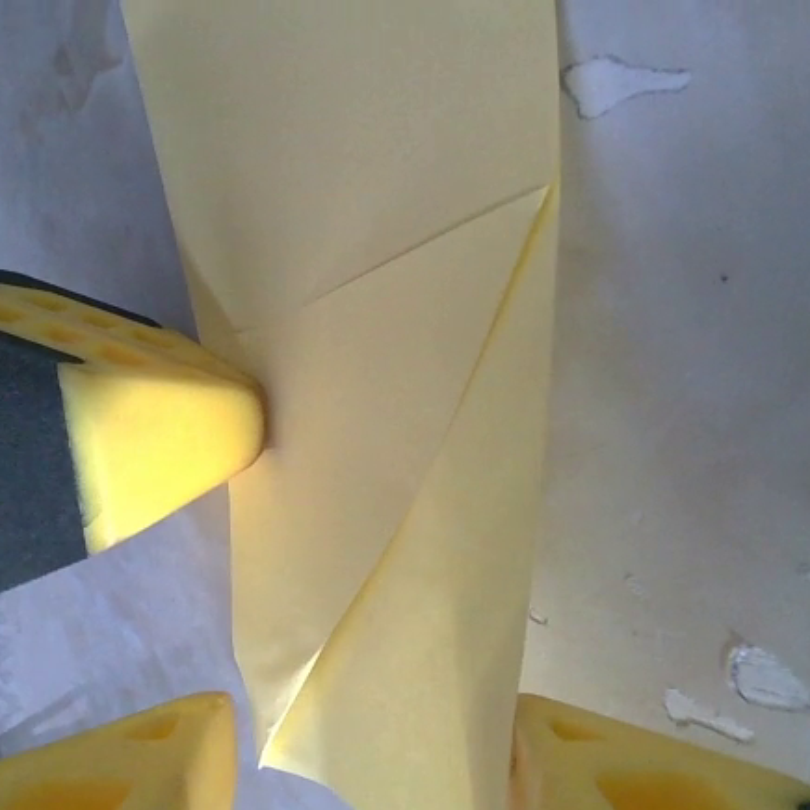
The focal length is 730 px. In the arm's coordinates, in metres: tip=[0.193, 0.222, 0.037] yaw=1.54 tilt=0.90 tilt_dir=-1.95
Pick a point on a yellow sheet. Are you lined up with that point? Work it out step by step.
Yellow sheet: at (357, 153)
Going straight down, the gripper lands at: (500, 666)
Error right in the picture ≈ -0.032 m
Error up in the picture ≈ 0.079 m
Picture right, in the arm's axes = (cos(yaw), sin(yaw)) = (cos(1.54), sin(1.54)) = (0.031, 1.000)
Picture up, in the arm's axes = (-sin(yaw), cos(yaw)) = (-1.000, 0.031)
Move = error right * picture right + error up * picture up = -0.032 * (0.031, 1.000) + 0.079 * (-1.000, 0.031) = (-0.080, -0.030) m
Target = tip + move = (0.193, 0.222) + (-0.080, -0.030) = (0.113, 0.192) m
Length of the move = sqrt((-0.080)^2 + (-0.030)^2) = 0.085 m
Lined up (within 0.02 m)? 0.085 >= 0.02, so no
